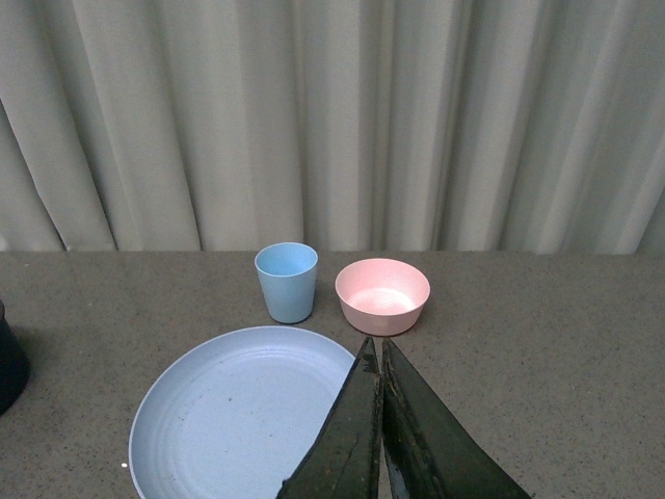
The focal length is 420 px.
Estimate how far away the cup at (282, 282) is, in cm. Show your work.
Real size ≈ 6.6 cm
Edge pixels: (260, 282), (315, 282)
Apparent size = 315 − 260 = 55 px
Distance from the camera = focal length × real size / apparent size = 420 × 6.6 / 55 = 50.4 cm
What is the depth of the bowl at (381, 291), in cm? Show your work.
Real size ≈ 11.3 cm
Edge pixels: (339, 297), (427, 297)
Apparent size = 427 − 339 = 88 px
Distance from the camera = focal length × real size / apparent size = 420 × 11.3 / 88 = 53.9 cm
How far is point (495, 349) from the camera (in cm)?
48.7
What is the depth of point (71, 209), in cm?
63.3
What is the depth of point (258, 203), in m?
0.638
